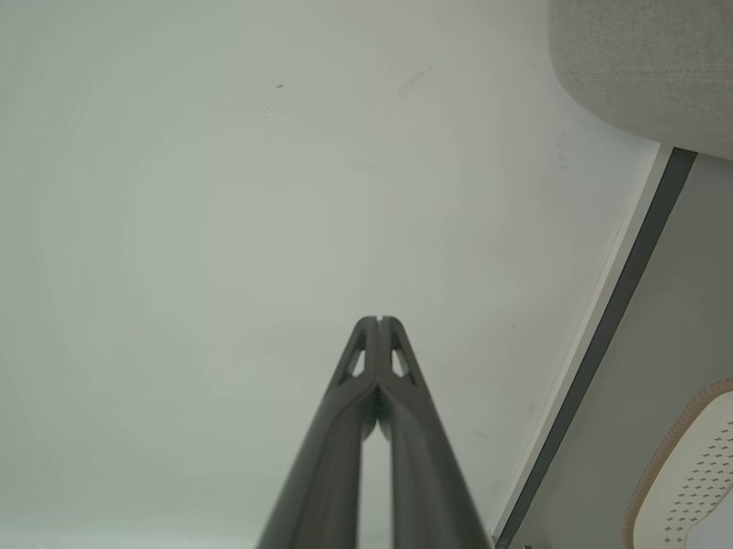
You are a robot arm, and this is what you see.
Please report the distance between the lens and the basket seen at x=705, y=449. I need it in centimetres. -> 34.7 centimetres.
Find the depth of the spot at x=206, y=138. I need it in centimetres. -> 50.9 centimetres.
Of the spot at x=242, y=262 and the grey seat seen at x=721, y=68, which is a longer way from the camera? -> The spot at x=242, y=262.
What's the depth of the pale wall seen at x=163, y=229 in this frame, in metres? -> 0.557 metres.
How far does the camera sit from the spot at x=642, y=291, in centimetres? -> 60.4 centimetres.
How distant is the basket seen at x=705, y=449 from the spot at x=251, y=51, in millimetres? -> 671 millimetres.
